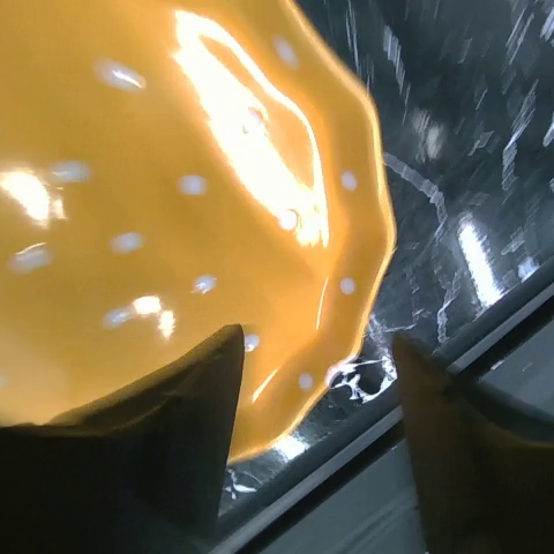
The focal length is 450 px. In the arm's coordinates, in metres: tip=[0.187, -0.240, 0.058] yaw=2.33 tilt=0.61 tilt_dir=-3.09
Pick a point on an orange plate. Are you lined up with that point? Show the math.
Orange plate: at (170, 173)
Where the gripper would land if it went straight down: (275, 287)
Error right in the picture ≈ -0.036 m
Error up in the picture ≈ 0.049 m
Picture right, in the arm's axes = (cos(yaw), sin(yaw)) = (cos(2.33), sin(2.33)) = (-0.688, 0.725)
Picture up, in the arm's axes = (-sin(yaw), cos(yaw)) = (-0.725, -0.688)
Move = error right · picture right + error up · picture up = -0.036 · (-0.688, 0.725) + 0.049 · (-0.725, -0.688) = (-0.011, -0.060) m
Target = tip + move = (0.187, -0.240) + (-0.011, -0.060) = (0.176, -0.300) m
Length of the move = √((-0.011)² + (-0.060)²) = 0.061 m
Lined up (within 0.02 m)? 0.061 ≥ 0.02, so no
